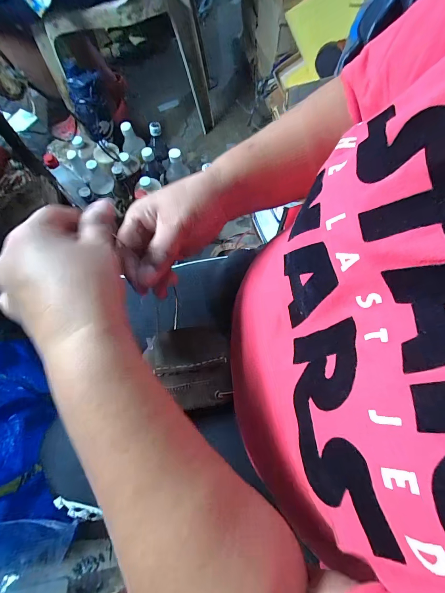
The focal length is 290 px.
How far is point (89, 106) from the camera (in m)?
0.764
